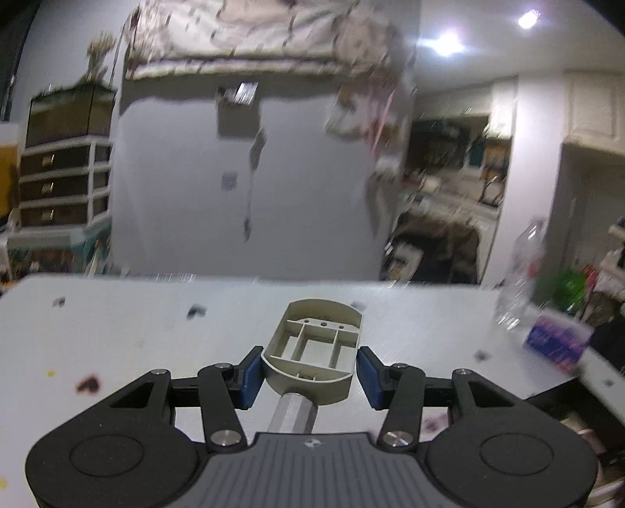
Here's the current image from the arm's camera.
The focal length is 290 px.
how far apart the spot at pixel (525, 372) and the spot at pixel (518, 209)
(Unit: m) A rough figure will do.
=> ~1.66 m
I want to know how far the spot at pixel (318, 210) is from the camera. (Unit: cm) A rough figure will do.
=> ~108 cm
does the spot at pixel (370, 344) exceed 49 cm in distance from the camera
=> No
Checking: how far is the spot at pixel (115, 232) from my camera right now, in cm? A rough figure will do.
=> ~93 cm
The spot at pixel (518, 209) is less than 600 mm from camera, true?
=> No
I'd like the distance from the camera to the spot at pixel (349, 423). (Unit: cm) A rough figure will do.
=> ~26 cm
